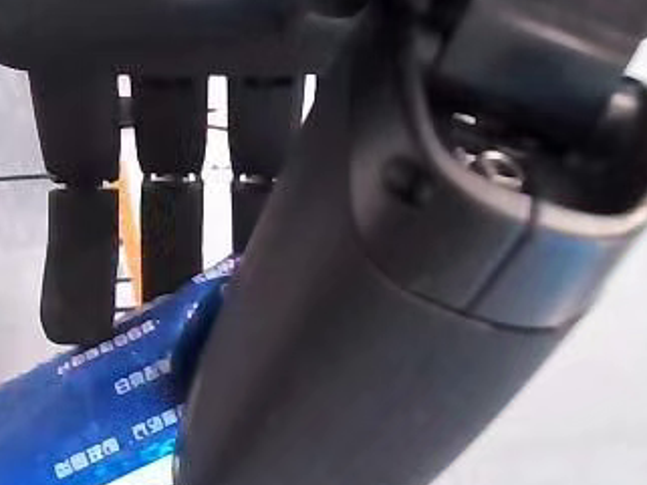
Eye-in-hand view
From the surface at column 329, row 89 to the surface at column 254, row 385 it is 0.03 meters.
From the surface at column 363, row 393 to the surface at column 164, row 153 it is 0.09 meters.
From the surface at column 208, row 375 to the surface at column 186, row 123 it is 0.07 meters.
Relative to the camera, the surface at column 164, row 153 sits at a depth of 0.14 meters.
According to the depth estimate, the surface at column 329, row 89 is 0.06 meters from the camera.
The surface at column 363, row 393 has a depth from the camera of 0.06 meters.
